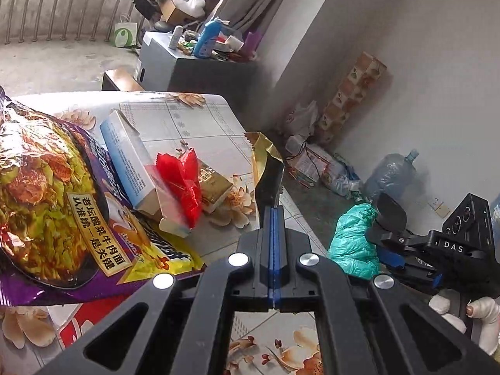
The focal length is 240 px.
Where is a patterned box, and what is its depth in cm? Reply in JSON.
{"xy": [354, 93], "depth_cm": 147.6}
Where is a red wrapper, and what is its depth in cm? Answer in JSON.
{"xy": [180, 183], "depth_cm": 24.0}
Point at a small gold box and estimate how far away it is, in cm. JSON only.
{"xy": [216, 185], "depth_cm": 30.0}
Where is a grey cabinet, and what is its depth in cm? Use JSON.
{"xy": [195, 71], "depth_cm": 97.9}
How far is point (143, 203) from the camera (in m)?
0.193
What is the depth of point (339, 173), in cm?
147.2
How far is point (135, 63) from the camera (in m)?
1.521
